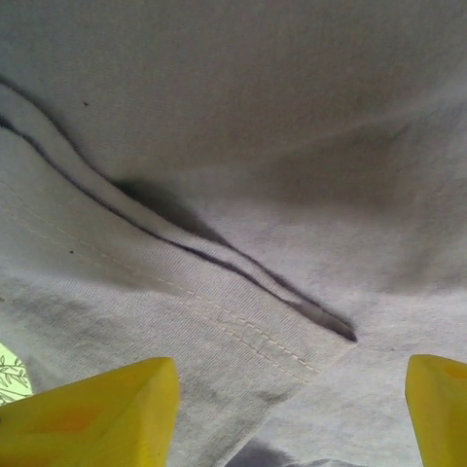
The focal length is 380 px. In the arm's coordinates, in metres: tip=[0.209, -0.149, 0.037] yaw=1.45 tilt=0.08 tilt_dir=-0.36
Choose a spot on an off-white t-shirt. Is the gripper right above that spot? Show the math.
Off-white t-shirt: at (285, 197)
Where the gripper would land: (293, 302)
Gap right in the image ≈ -0.001 m
Gap up in the image ≈ 0.036 m
Image right, in the arm's axes = (cos(yaw), sin(yaw)) = (cos(1.45), sin(1.45)) = (0.121, 0.993)
Image up, in the arm's axes = (-sin(yaw), cos(yaw)) = (-0.993, 0.121)
Move = gap right · image right + gap up · image up = -0.001 · (0.121, 0.993) + 0.036 · (-0.993, 0.121) = (-0.036, 0.003) m
Target = tip + move = (0.209, -0.149) + (-0.036, 0.003) = (0.173, -0.146) m
Distance to move = √((-0.036)² + 0.003²) = 0.036 m
Lined up (within 0.02 m)? 0.036 ≥ 0.02, so no
